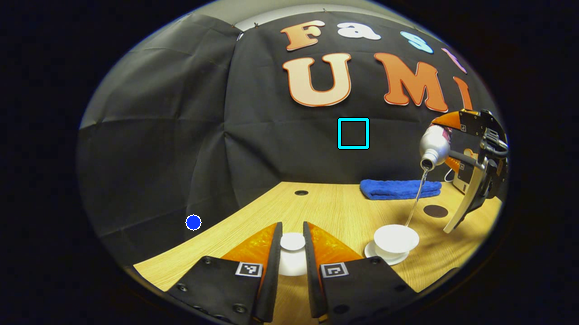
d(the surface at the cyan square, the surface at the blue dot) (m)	0.786
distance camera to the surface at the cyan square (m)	0.564
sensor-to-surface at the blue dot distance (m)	0.441
